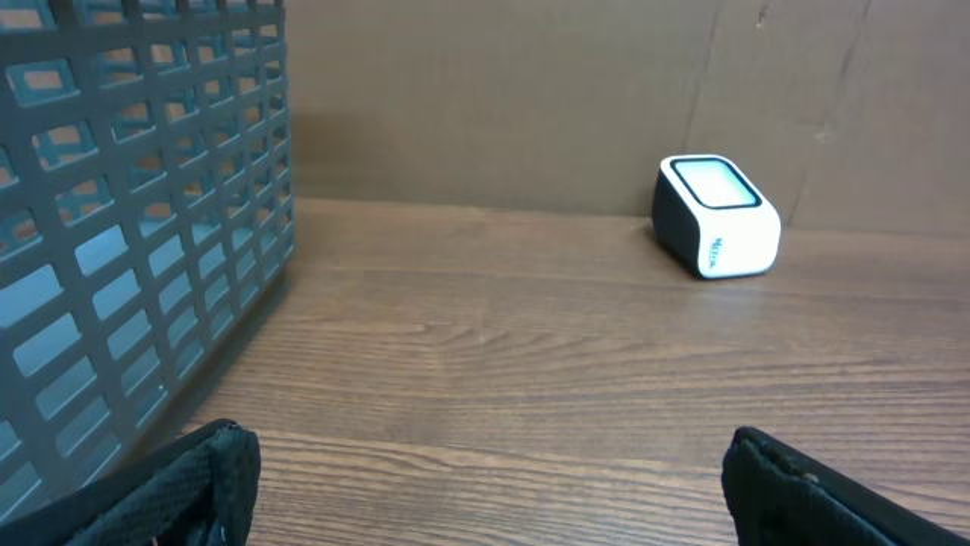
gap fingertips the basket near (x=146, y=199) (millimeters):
222
